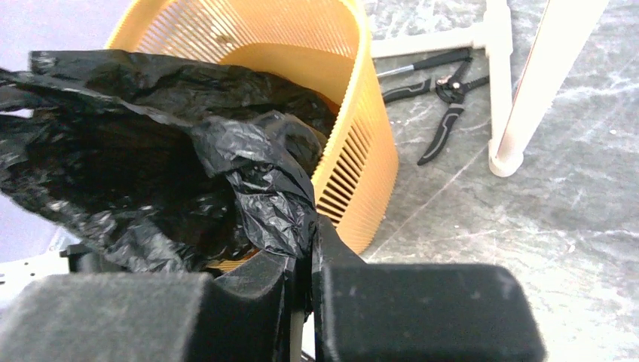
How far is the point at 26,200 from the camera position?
0.212 meters

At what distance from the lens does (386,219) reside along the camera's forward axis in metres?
0.469

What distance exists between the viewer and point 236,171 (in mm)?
127

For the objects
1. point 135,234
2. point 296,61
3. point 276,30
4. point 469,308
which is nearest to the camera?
point 469,308

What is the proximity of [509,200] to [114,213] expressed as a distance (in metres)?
0.429

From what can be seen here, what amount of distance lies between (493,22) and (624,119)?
205 mm

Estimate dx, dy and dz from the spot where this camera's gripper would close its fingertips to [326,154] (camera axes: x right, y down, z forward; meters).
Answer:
(0.007, -0.034, 0.049)

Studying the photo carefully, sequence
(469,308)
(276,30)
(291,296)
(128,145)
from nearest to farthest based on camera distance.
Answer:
(469,308), (291,296), (128,145), (276,30)

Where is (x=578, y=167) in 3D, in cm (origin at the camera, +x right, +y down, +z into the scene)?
(31.4, -1.5, 40.1)

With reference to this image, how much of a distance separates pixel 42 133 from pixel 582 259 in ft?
1.744

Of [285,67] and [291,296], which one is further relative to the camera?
[285,67]

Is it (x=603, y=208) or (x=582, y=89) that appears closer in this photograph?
(x=603, y=208)

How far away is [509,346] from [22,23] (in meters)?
0.792

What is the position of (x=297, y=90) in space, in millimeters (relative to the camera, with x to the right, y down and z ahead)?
(-36, -112, 415)

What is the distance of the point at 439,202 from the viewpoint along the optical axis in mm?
449

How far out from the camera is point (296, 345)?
0.100 metres

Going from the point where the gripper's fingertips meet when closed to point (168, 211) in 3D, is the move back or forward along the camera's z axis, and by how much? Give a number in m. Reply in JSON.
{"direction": "forward", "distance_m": 0.081}

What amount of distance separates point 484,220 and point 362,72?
308 millimetres

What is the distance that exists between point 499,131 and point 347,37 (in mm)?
253

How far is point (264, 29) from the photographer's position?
342 mm

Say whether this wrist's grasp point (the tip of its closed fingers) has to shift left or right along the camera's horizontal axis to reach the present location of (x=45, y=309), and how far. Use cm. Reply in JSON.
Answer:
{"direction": "left", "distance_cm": 2.1}

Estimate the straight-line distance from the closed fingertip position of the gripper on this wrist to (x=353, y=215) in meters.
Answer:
0.160

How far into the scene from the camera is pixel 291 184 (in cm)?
12.3

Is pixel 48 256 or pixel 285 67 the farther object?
pixel 48 256

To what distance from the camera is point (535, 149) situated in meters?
0.423

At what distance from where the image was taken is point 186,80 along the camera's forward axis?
31.2 cm

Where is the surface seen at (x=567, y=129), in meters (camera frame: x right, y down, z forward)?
(0.311, -0.064, 0.415)
